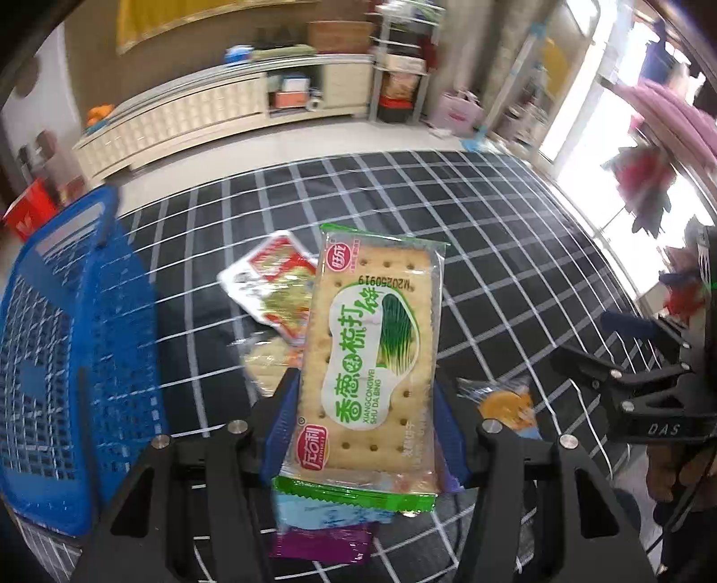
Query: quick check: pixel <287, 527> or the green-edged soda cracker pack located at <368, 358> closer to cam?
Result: green-edged soda cracker pack located at <368, 358>
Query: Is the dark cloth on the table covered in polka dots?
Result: No, a grid of lines
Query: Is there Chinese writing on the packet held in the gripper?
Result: Yes, there is
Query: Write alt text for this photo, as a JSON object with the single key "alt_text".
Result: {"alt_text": "A black gripper holds up a wrapped snack above a dark table with a pale grid, where other small packets lie."}
